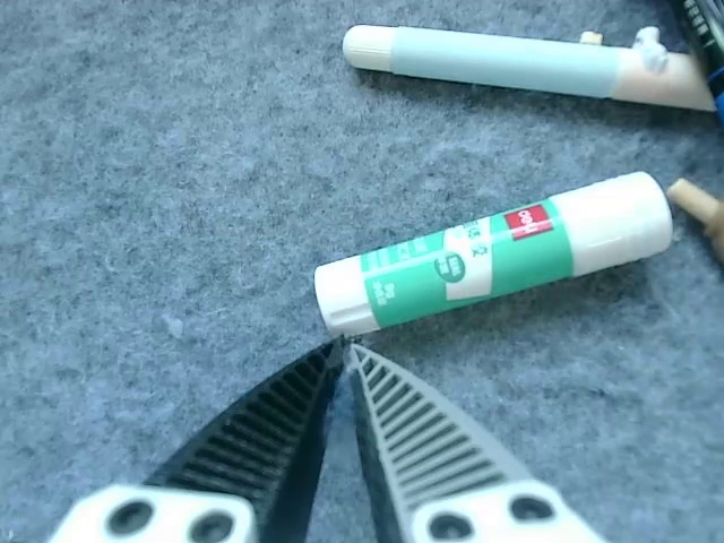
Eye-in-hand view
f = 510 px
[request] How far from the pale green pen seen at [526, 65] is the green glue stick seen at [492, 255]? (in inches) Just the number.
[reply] 2.3
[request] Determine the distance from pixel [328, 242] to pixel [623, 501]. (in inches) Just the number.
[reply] 4.4
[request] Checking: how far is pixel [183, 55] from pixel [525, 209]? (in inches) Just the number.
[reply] 4.9
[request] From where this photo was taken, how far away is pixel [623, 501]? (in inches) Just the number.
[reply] 5.6
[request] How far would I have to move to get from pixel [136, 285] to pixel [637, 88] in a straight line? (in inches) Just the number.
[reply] 6.5
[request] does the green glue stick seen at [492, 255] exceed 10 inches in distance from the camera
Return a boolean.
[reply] False
